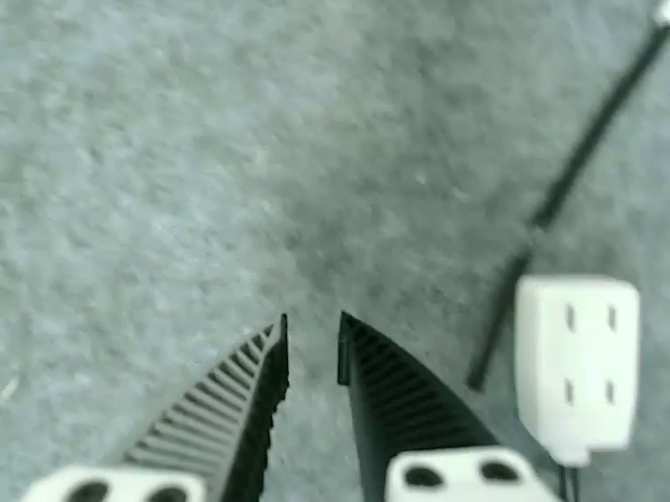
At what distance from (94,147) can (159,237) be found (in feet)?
0.112

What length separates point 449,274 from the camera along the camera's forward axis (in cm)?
15.5

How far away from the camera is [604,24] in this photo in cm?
15.3

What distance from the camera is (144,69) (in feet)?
0.485

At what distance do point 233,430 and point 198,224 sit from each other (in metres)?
0.083

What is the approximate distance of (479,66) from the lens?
0.152m

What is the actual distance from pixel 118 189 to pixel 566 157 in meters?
0.144

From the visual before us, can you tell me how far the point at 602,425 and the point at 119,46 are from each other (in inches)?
7.30

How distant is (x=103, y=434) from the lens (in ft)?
0.499

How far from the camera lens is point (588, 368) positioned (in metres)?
0.138

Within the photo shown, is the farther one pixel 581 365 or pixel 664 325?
pixel 664 325

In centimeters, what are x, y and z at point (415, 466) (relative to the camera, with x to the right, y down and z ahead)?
(1.3, 3.4, 7.4)

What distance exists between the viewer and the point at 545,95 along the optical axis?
15.3cm

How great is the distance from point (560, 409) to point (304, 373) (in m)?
0.078

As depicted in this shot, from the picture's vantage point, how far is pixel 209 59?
148mm

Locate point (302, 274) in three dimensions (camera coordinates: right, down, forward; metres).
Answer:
(-0.010, 0.008, 0.153)

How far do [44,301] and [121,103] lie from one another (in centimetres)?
6.7

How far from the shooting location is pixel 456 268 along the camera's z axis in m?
0.155

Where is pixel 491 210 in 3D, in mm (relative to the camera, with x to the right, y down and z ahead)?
(52, -13, 154)
